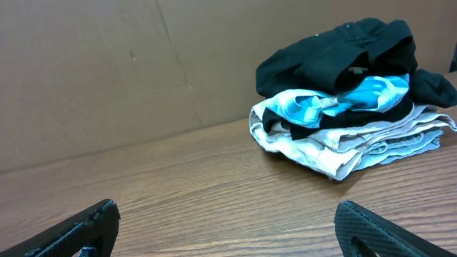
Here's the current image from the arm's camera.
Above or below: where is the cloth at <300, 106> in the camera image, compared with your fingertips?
Above
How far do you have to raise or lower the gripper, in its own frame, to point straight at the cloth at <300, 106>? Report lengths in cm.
Down: 3.7 cm
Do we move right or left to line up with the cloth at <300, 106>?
Right
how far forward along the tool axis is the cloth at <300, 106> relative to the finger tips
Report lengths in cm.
About 24.0 cm
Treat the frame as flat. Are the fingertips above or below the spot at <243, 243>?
Above
